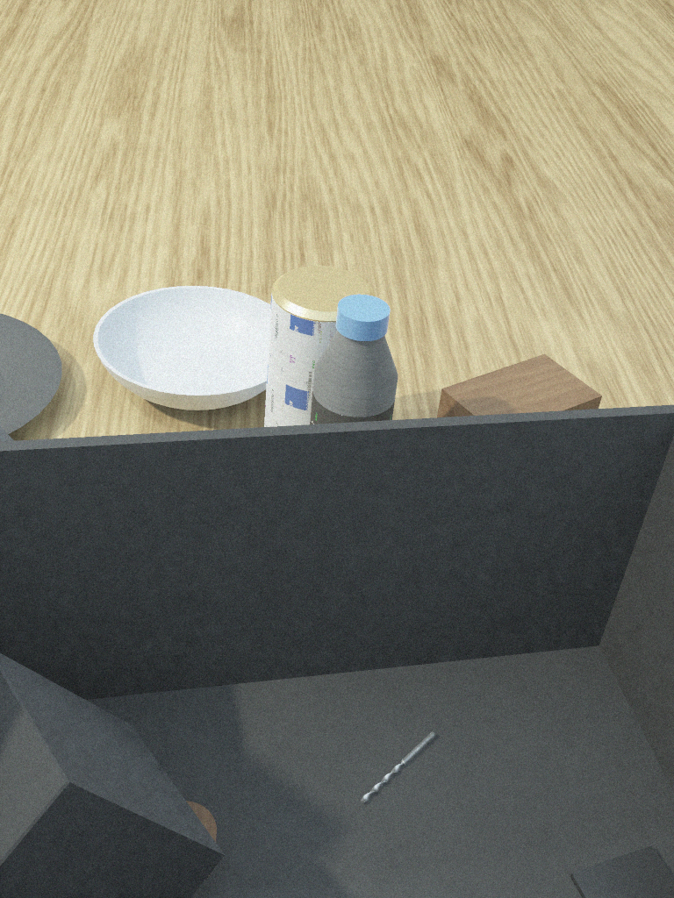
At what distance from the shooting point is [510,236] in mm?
1019

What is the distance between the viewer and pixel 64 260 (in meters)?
0.911

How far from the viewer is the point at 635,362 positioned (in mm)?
859

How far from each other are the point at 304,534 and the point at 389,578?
5.8cm

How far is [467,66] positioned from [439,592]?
1041 mm

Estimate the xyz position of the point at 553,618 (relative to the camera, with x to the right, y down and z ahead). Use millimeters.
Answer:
(119, 94, 584)

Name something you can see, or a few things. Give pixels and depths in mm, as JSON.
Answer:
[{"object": "bowl", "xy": [187, 345], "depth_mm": 814}]

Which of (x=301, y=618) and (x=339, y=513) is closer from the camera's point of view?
(x=339, y=513)

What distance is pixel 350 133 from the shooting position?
1188mm

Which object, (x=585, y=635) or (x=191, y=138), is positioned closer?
(x=585, y=635)

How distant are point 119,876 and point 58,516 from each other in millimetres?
157

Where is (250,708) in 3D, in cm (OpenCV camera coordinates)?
(-4.5, 13.6, 55.3)

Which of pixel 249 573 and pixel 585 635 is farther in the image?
pixel 585 635

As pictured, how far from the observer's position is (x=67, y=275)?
2.920 ft

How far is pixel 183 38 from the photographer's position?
4.584 ft

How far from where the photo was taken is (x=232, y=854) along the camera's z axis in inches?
19.20

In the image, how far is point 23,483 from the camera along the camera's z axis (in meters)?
0.453

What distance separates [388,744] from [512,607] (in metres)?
0.099
